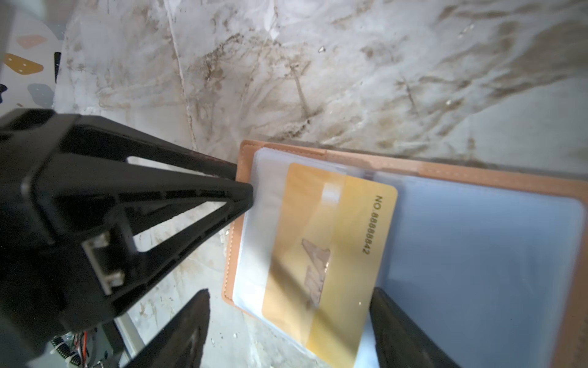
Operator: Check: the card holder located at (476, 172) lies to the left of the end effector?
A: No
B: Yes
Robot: A
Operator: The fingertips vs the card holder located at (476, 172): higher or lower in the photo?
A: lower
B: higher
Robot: A
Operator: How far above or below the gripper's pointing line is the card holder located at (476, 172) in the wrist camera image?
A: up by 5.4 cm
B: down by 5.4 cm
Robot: A
